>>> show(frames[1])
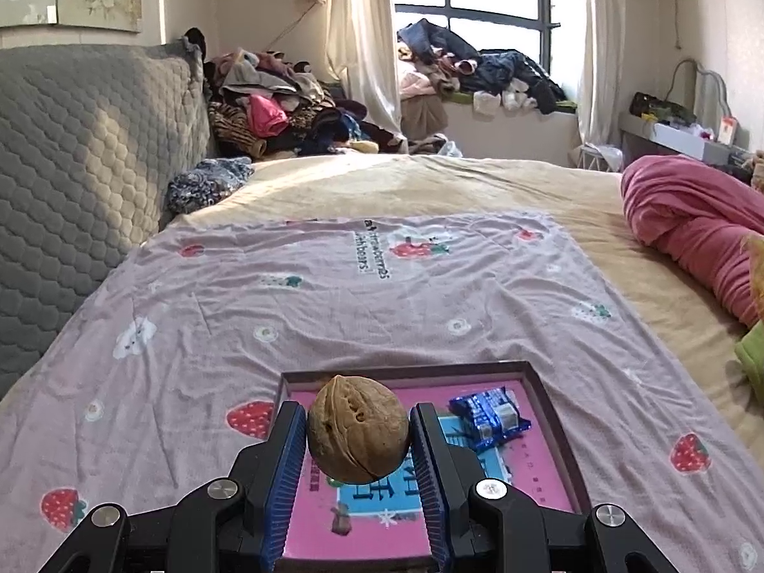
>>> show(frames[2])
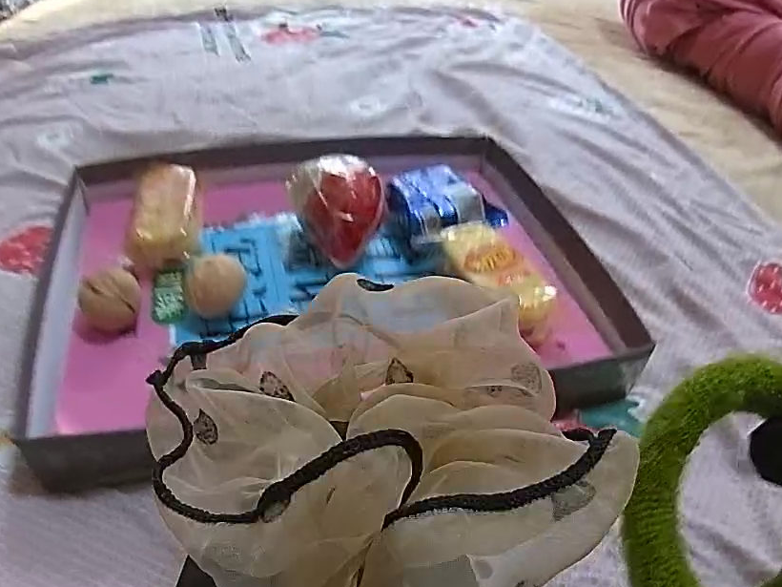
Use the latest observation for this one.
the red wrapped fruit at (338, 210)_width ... 5 cm.
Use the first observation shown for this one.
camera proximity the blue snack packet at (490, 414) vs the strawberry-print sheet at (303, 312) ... The blue snack packet.
